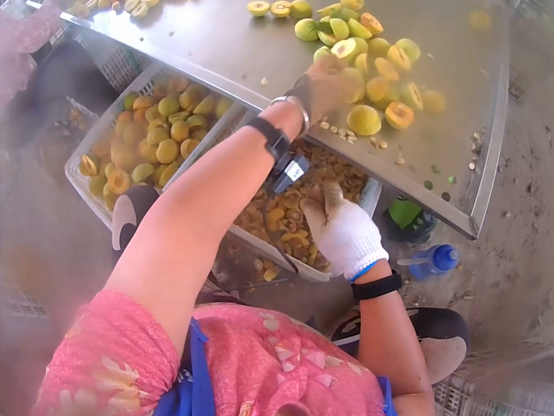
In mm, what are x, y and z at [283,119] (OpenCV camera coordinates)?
(9, -117, 366)

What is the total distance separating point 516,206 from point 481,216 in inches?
29.15

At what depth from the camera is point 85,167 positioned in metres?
0.678

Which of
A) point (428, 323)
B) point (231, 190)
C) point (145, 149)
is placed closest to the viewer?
point (231, 190)

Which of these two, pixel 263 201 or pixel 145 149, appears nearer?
pixel 145 149

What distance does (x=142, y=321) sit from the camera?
18.2cm

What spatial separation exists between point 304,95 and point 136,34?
57.8cm

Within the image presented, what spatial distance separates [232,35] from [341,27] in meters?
0.266

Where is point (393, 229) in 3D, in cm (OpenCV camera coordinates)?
(33.5, 6.7, 77.8)

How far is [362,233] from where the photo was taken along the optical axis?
13.89 inches

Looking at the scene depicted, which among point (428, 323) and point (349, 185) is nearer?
point (428, 323)

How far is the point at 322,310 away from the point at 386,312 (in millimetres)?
492

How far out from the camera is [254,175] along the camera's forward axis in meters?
0.350

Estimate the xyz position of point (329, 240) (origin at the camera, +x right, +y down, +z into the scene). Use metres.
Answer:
(0.066, 0.042, 0.361)

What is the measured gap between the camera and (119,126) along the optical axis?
69.9 cm

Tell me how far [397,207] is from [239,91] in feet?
1.740

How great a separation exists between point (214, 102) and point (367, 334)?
0.637 metres

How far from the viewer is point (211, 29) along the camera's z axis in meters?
0.611

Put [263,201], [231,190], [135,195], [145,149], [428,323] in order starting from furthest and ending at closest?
1. [263,201]
2. [145,149]
3. [135,195]
4. [428,323]
5. [231,190]

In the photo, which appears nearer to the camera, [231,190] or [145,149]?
[231,190]

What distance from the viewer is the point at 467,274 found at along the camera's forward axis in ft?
2.509

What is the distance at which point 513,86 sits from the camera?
0.977 meters

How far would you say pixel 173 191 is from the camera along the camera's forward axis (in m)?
0.285
